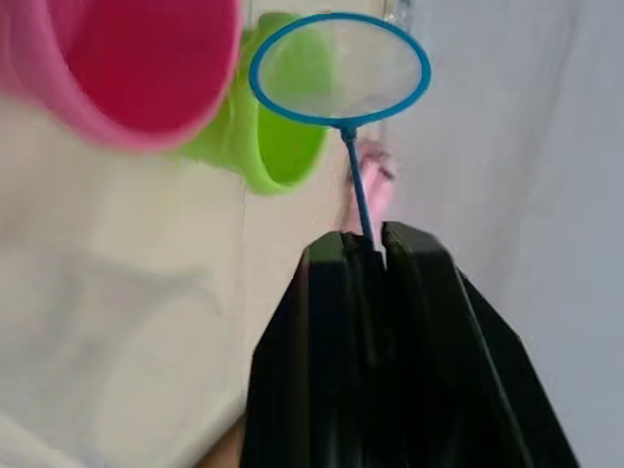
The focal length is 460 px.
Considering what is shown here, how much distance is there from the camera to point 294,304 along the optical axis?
0.068 metres

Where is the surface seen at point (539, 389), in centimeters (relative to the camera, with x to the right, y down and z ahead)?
(3.0, 2.0, 5.9)

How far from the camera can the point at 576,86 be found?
655 mm

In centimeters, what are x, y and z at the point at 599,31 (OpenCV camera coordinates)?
(40.5, -28.5, 61.9)

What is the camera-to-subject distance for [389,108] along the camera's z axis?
0.603 feet

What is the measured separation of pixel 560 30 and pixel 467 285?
0.732 m

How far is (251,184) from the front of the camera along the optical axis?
0.305m

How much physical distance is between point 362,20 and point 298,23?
0.099 feet

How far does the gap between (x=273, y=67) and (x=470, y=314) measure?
0.166m

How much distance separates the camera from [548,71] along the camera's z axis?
0.666 meters

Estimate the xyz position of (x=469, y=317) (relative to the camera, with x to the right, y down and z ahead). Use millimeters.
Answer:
(22, 11, 63)

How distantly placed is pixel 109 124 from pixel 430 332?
161 mm

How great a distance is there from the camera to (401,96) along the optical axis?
7.28 inches

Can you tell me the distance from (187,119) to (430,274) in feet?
0.597

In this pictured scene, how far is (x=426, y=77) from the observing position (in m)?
0.189

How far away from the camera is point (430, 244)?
7.4cm

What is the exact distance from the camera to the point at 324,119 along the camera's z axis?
188mm
